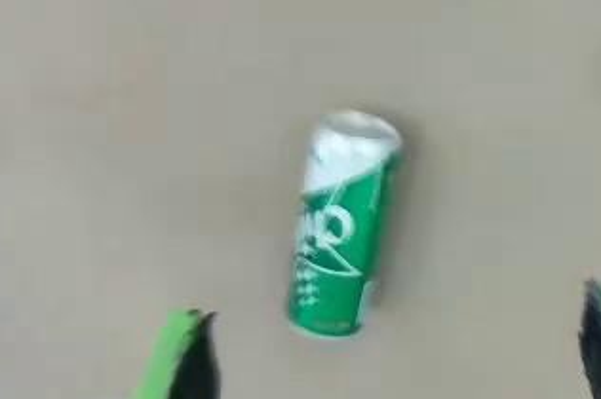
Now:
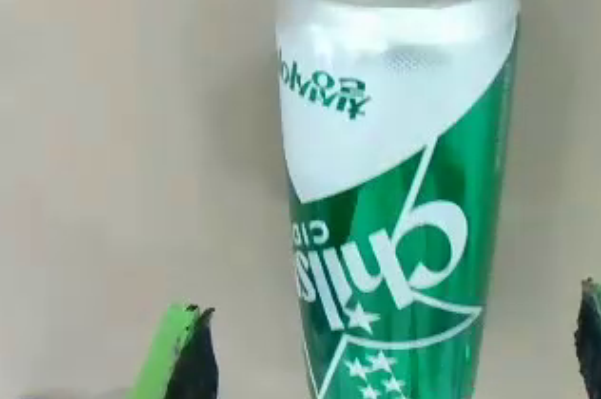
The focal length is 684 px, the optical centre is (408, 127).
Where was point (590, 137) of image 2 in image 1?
[436, 219]
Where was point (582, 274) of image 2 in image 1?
[426, 292]
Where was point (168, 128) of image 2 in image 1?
[263, 160]
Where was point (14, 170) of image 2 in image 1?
[187, 157]
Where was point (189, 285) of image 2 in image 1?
[247, 240]
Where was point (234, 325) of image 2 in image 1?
[261, 268]
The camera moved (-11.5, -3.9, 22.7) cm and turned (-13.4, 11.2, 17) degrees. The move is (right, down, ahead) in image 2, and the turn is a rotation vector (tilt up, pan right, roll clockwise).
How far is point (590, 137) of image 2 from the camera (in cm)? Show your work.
Same point in image 1: (436, 219)
Lens distortion: small
With the camera's turn undone = (436, 219) rotated by (13.4, -11.2, -17) degrees = (305, 68)
Disparity in x = 305 - 590 = -285 px
Pixels from centre = 305 - 408 = -103 px
Depth = (focal length × move right - pixels from centre × move ahead) / disparity = (684 × (-11.5) - (-103) × 22.7) / (-285) = (-7866 - (-2338.1)) / (-285) = -5527.9 / (-285) = 19.4 cm
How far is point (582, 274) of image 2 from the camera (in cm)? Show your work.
Same point in image 1: (426, 292)
Lens distortion: too large to triangulate
Depth by eye ≈ 21.7 cm
